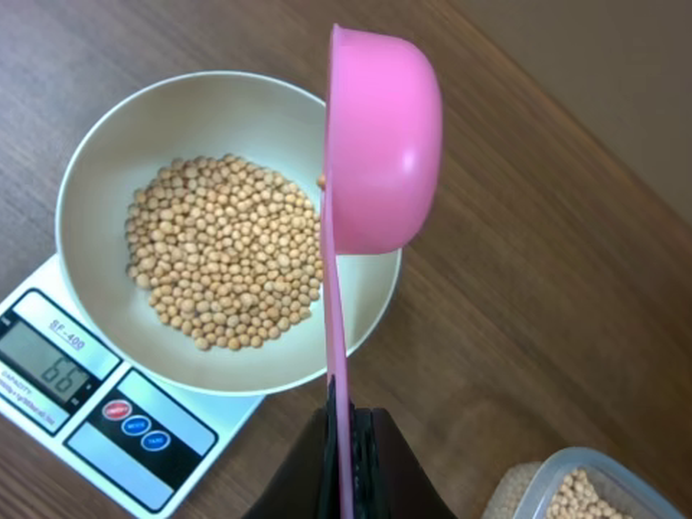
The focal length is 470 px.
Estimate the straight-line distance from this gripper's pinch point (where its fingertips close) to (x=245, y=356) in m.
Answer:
0.184

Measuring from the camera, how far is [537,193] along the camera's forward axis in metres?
0.422

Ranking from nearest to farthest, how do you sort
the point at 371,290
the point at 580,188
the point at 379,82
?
the point at 379,82, the point at 371,290, the point at 580,188

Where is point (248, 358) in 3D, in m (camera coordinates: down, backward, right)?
(0.056, -0.267, -0.055)

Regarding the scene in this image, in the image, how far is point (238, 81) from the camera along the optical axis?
254 mm

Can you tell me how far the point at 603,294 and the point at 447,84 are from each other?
237 mm

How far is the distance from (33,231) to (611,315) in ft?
1.500

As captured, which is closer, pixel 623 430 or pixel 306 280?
pixel 306 280

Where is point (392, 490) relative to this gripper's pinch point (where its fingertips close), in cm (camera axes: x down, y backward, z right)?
(-0.4, 3.4, 0.5)

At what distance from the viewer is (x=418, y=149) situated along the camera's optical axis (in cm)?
10.5

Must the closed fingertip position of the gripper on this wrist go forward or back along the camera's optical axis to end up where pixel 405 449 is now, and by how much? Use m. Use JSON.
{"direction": "back", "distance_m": 0.021}

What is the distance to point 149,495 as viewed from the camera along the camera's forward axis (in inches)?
10.51

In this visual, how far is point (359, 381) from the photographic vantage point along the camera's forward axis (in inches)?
13.12

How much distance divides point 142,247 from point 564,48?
0.393 meters

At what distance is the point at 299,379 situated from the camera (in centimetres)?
22.1

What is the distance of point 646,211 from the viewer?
0.457 m

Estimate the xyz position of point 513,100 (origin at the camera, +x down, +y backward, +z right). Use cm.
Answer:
(-15.2, -44.1, 16.0)

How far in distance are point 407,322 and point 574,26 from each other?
0.293m

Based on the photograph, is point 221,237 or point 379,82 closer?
point 379,82

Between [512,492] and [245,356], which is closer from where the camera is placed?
[245,356]

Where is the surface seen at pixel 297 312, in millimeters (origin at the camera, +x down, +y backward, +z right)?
(32, -288, -30)

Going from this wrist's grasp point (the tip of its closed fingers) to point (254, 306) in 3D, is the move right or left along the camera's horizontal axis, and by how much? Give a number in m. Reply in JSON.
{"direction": "left", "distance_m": 0.055}

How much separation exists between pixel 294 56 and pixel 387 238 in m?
0.314

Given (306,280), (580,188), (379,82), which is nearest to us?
(379,82)

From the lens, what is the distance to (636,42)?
37.6 cm

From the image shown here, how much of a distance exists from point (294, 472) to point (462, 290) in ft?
1.068

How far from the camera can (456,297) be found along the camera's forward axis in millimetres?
372
